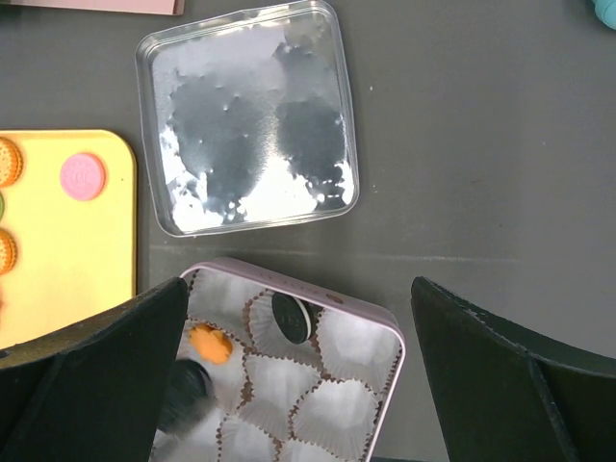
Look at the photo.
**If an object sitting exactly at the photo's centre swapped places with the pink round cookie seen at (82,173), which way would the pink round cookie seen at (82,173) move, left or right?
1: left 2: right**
2

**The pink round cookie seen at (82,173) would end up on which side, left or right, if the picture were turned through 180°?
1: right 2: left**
1

